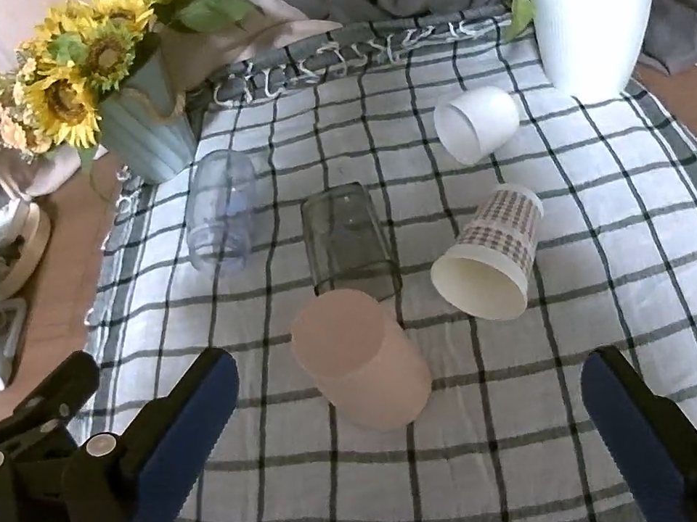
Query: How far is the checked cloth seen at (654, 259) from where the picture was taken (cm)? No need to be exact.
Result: ~34 centimetres
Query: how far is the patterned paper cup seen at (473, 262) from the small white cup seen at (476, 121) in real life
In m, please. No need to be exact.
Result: ~0.15 metres
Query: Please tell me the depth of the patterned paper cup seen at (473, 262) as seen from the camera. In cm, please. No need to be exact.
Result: ~32 centimetres
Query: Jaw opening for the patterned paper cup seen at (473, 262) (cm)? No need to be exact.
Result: ~6 centimetres
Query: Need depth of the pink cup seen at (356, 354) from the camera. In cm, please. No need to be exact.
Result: ~23 centimetres
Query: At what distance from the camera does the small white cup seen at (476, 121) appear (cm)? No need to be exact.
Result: ~40 centimetres
